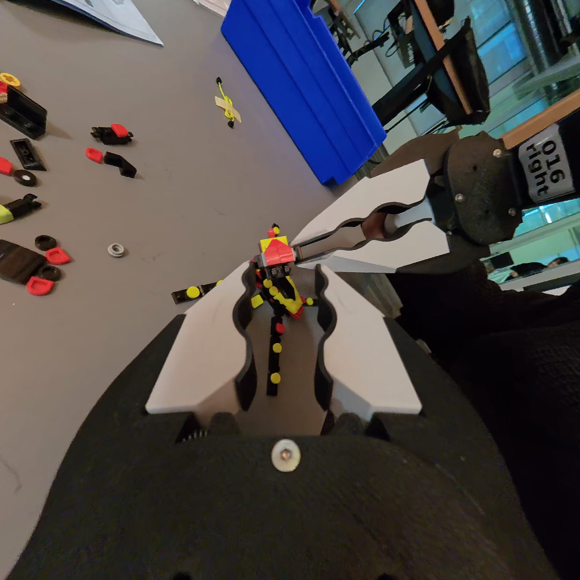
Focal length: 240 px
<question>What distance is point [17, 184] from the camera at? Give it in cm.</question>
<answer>12.3 cm</answer>
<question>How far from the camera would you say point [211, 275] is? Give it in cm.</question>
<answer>18.9 cm</answer>
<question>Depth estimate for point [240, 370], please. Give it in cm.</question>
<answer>7.2 cm</answer>
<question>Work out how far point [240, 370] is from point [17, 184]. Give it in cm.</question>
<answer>15.5 cm</answer>
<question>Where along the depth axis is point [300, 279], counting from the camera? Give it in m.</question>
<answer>0.273 m</answer>
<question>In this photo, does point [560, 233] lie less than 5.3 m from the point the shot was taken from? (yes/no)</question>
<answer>yes</answer>
